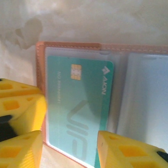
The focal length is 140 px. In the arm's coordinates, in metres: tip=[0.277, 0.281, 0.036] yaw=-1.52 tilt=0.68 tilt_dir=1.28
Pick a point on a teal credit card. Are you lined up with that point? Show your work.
Teal credit card: pixel (76, 112)
Where the gripper would land, going straight down: (83, 126)
Gap right in the picture ~ -0.006 m
Gap up in the picture ~ 0.010 m
Picture right, in the arm's axes = (cos(yaw), sin(yaw)) = (cos(-1.52), sin(-1.52)) = (0.051, -0.999)
Picture up, in the arm's axes = (-sin(yaw), cos(yaw)) = (0.999, 0.051)
Move = gap right * picture right + gap up * picture up = -0.006 * (0.051, -0.999) + 0.010 * (0.999, 0.051) = (0.010, 0.007) m
Target = tip + move = (0.277, 0.281) + (0.010, 0.007) = (0.287, 0.288) m
Distance to move = sqrt(0.010**2 + 0.007**2) = 0.012 m
Lined up (within 0.02 m)? 0.012 < 0.02, so yes
